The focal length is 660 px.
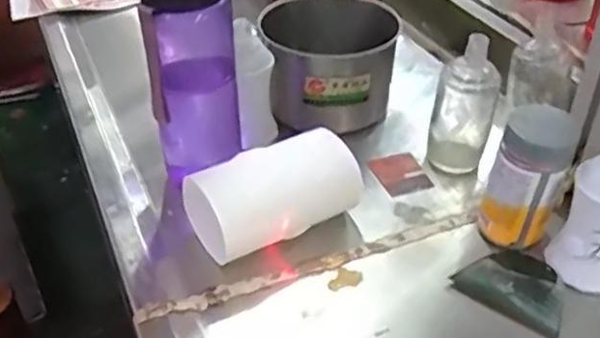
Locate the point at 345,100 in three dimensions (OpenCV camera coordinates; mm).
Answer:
(43, -65, 637)

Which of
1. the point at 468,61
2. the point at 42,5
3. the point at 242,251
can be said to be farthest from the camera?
the point at 42,5

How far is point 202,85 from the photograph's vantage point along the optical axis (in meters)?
0.535

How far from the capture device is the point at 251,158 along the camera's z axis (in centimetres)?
52.9

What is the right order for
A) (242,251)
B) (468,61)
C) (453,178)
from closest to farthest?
(242,251), (468,61), (453,178)

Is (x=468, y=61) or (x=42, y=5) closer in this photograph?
(x=468, y=61)

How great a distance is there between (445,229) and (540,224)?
0.074 meters

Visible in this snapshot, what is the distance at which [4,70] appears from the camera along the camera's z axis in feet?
4.563

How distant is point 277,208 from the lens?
51.7 centimetres

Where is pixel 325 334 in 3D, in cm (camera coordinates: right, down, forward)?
(1.9, 12.4, 48.9)

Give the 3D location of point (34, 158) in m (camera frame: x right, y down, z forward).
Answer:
(-0.708, -0.027, 1.722)

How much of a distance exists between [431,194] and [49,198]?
1.272 meters

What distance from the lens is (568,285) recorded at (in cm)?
50.3

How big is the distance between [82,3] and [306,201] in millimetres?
525

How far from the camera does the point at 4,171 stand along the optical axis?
1.660 metres

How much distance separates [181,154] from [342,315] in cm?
21.4

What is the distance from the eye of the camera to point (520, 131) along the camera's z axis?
0.491 m

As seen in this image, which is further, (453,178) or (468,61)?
(453,178)

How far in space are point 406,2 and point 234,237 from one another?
0.535 metres

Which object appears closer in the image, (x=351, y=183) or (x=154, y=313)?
(x=154, y=313)

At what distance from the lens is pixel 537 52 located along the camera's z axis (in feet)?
1.922

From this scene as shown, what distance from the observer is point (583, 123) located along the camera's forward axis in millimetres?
536

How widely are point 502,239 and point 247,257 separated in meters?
0.204
